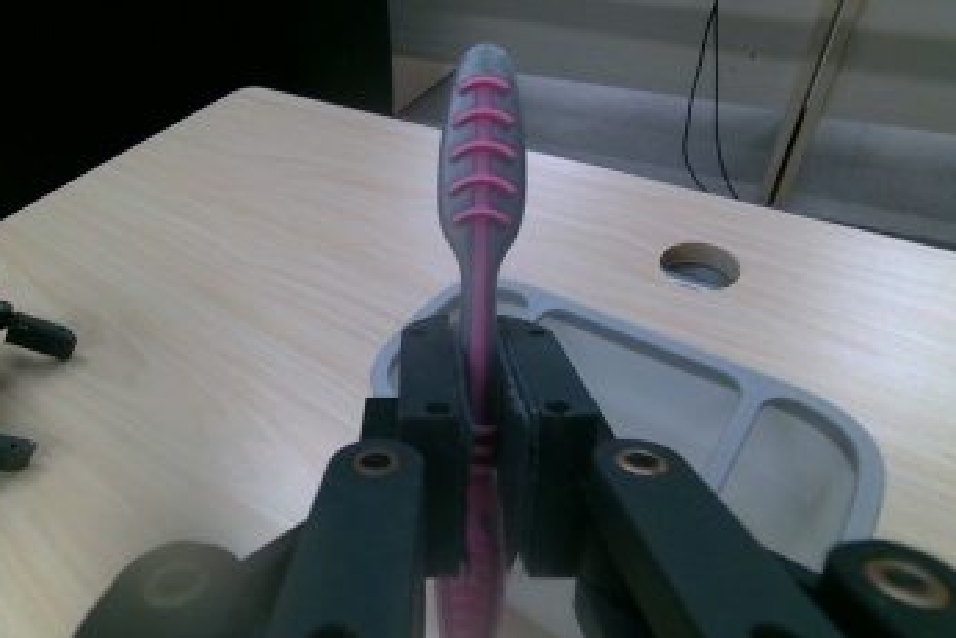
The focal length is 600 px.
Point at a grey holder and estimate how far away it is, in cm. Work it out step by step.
Position in the image: (783, 454)
Opposite edges: (573, 302), (872, 530)
Span in pixels = √((872 − 573)² + (530 − 302)²) = 376 px
Real span ≈ 11.1 cm
Depth = focal length × real span ÷ span in pixels = 600 × 11.1 ÷ 376 = 17.7 cm
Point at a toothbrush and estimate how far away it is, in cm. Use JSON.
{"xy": [482, 139], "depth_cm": 10.0}
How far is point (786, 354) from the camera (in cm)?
33.8
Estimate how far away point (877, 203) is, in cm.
137.3
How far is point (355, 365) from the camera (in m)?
0.37
